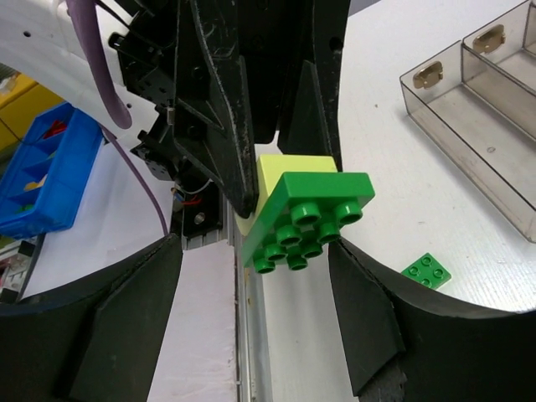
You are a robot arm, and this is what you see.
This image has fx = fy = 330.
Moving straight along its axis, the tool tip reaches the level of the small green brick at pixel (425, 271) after 0.078 meters.
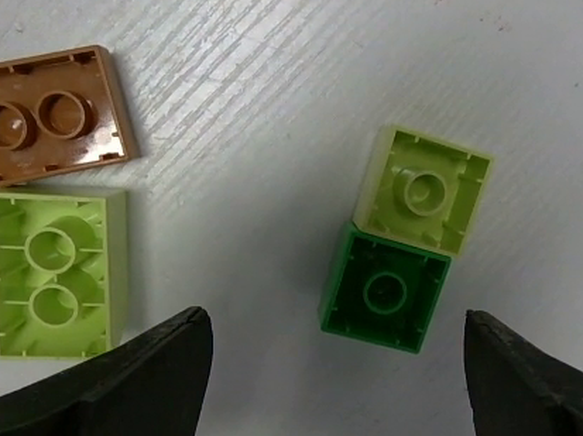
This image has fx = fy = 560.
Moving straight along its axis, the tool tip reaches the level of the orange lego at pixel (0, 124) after 0.045 meters.
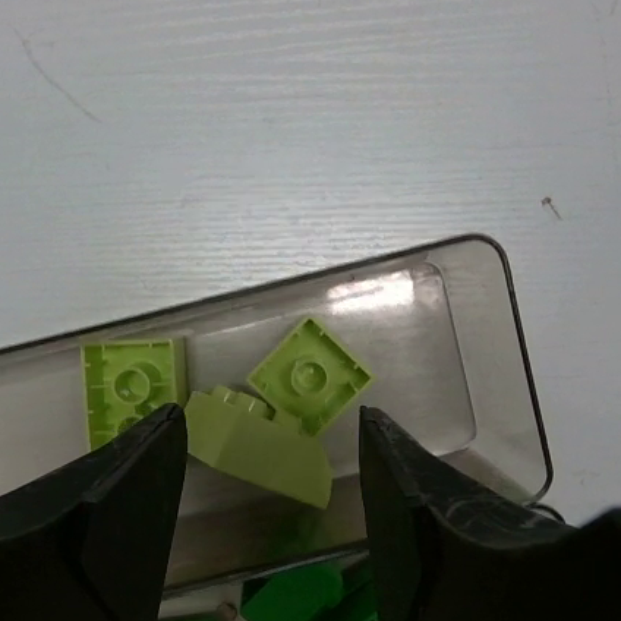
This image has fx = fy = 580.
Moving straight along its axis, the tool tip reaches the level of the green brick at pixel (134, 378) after 0.037 meters.
